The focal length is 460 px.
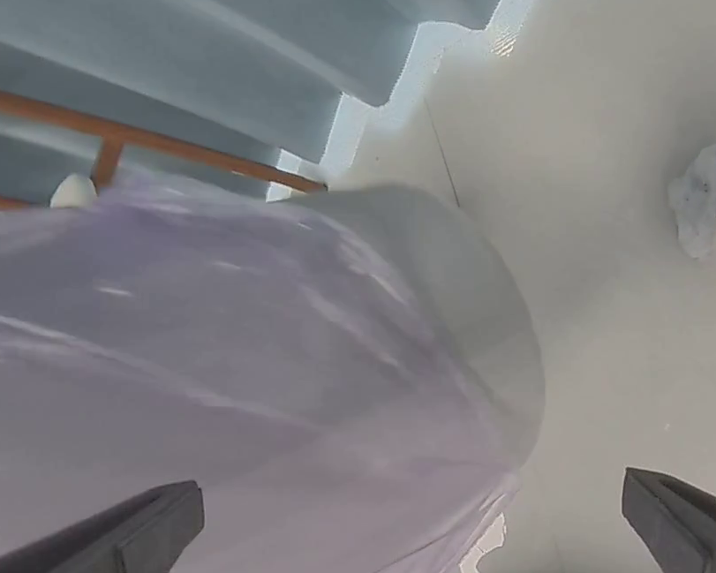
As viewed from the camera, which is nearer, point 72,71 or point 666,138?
point 666,138

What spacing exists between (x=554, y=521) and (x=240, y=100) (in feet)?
2.45

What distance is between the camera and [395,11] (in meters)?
0.65

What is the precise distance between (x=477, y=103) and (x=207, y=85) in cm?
41.3

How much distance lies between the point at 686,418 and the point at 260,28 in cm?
68.0

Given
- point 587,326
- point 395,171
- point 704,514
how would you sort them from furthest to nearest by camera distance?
1. point 395,171
2. point 587,326
3. point 704,514

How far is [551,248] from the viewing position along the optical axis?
526 millimetres

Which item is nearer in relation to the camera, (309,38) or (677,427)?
(677,427)

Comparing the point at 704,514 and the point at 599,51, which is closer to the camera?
the point at 704,514

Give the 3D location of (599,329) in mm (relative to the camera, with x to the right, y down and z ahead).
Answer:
(271, 51, 470)

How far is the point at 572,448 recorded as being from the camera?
0.47 metres

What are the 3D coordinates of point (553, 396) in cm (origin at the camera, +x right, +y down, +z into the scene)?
(22.8, 13.2, 49.9)

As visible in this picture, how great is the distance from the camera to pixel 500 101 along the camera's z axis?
23.83 inches

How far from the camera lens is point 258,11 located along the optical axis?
0.53 metres

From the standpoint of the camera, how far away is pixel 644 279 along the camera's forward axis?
1.442 ft

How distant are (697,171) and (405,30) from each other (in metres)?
0.51

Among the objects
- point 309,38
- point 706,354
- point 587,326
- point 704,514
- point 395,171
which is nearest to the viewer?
point 704,514

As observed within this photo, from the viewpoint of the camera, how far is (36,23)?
47.0 centimetres

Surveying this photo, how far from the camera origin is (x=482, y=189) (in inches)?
24.03

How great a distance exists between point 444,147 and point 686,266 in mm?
392

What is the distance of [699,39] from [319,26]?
499 mm

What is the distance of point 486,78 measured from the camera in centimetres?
62.8

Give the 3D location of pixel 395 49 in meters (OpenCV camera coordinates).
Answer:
(0.055, -0.382, 0.680)
